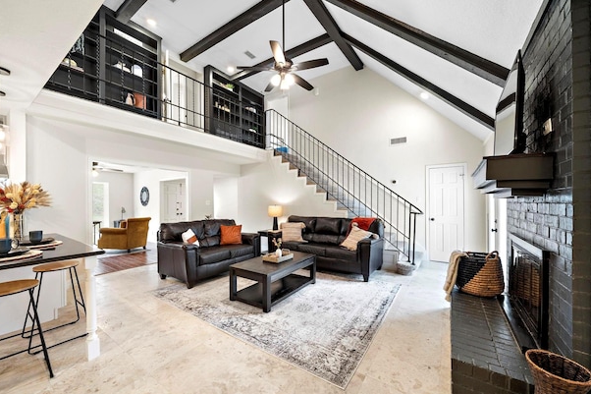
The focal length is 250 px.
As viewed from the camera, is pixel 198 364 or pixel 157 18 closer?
pixel 198 364

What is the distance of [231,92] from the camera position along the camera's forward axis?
7.52 meters

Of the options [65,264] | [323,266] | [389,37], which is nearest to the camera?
[65,264]

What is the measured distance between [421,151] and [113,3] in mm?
6869

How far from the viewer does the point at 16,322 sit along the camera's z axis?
96.1 inches

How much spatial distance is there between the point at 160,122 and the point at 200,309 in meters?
3.25

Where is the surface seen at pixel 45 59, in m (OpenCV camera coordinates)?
(-1.99, -1.09, 2.00)

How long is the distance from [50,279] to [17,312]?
1.20 ft

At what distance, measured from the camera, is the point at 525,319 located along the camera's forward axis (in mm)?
2019

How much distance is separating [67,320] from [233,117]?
21.2ft

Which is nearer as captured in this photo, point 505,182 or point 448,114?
point 505,182

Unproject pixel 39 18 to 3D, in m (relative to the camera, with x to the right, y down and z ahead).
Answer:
(-1.58, -1.10, 1.56)

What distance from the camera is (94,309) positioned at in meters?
2.05

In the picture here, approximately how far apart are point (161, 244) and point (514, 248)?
4.53m

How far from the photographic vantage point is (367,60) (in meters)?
5.95

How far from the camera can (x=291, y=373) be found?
188 centimetres

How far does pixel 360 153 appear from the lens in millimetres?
6462

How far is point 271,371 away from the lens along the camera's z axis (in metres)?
1.90

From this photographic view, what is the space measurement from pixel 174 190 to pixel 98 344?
7.09 meters

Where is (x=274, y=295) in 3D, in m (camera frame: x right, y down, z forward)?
(-0.27, 1.26, 3.21)

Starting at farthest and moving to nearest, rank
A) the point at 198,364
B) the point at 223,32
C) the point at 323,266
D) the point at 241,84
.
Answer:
the point at 241,84, the point at 223,32, the point at 323,266, the point at 198,364

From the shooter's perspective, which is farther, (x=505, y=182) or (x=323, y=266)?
(x=323, y=266)

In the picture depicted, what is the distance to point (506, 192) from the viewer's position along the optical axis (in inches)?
79.1
